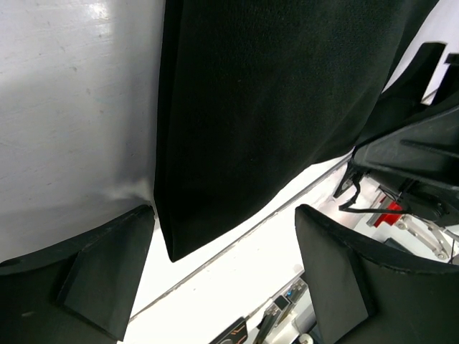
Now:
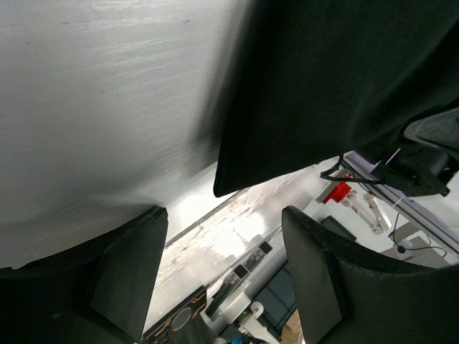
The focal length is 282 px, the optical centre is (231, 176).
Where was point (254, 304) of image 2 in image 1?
[302, 337]
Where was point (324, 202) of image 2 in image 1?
[376, 225]
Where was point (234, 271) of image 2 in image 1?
[275, 302]
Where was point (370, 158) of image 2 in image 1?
[392, 188]
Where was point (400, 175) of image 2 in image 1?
[424, 205]
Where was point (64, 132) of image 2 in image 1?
[60, 233]
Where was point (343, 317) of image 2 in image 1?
on the gripper
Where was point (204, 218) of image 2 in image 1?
[209, 261]
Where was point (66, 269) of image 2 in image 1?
on the gripper
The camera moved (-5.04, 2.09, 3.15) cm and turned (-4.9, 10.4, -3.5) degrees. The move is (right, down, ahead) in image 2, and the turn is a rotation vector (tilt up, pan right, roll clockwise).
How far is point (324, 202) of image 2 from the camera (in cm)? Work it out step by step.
In image 1: (376, 225)
Lens distortion: small
Without the rotation = (376, 225) rotated by (4.9, -10.4, 3.5) degrees = (313, 204)
Disparity in x = 313 − 324 = -11 px
Pixels from centre = 313 − 231 = 82 px
Depth = (focal length × move right − pixels from centre × move ahead) ÷ disparity = (282 × (-5.04) − 82 × 3.15) ÷ (-11) = (-1421.28 − 258.3) ÷ (-11) = -1679.58 ÷ (-11) = 152.7 cm
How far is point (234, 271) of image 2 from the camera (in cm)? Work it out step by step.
In image 1: (275, 302)
Lens distortion: small
Without the rotation = (275, 302) rotated by (4.9, -10.4, 3.5) degrees = (216, 274)
Disparity in x = 216 − 234 = -18 px
Pixels from centre = 216 − 231 = -15 px
Depth = (focal length × move right − pixels from centre × move ahead) ÷ disparity = (282 × (-5.04) − (-15) × 3.15) ÷ (-18) = (-1421.28 − (-47.25)) ÷ (-18) = -1374.03 ÷ (-18) = 76.3 cm
